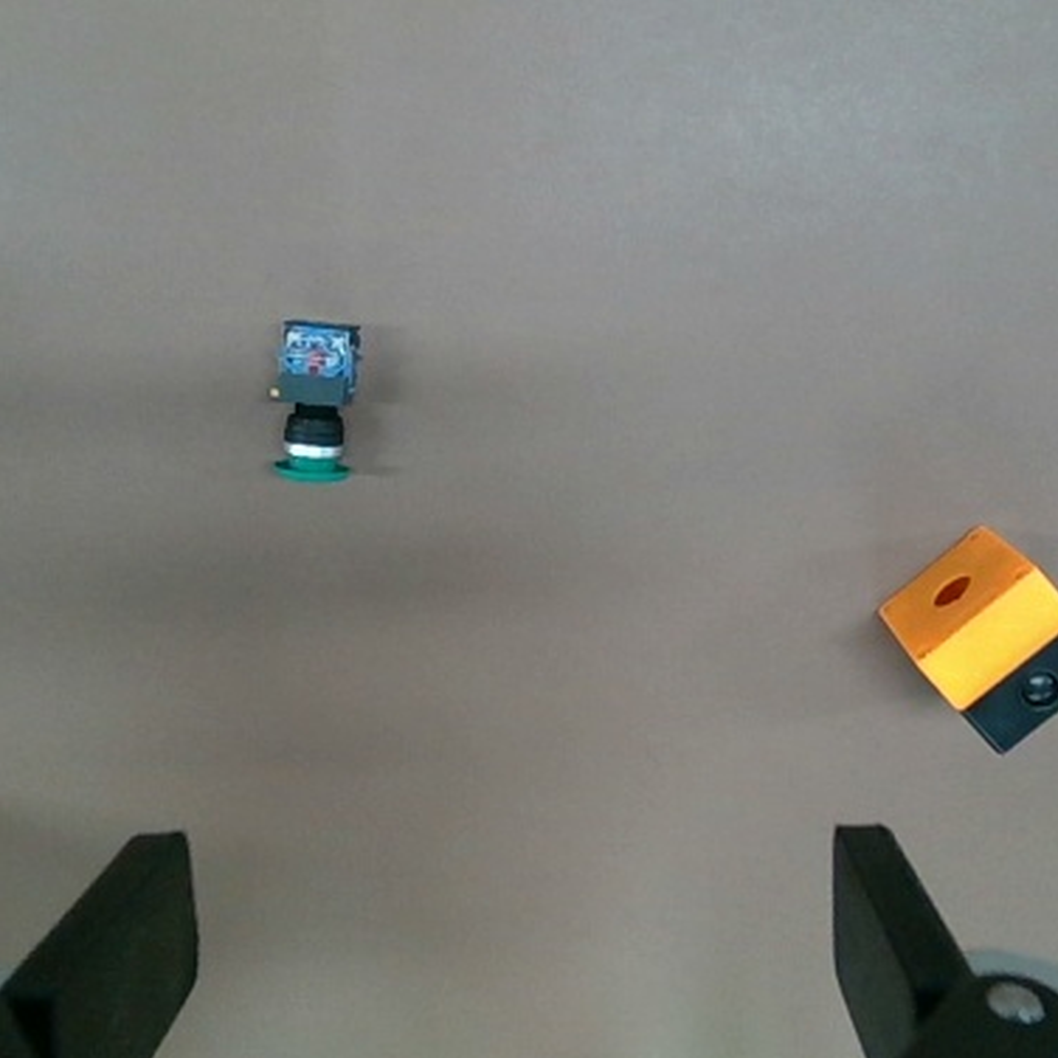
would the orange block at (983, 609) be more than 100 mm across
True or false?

False

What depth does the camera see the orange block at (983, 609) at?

50.4 cm

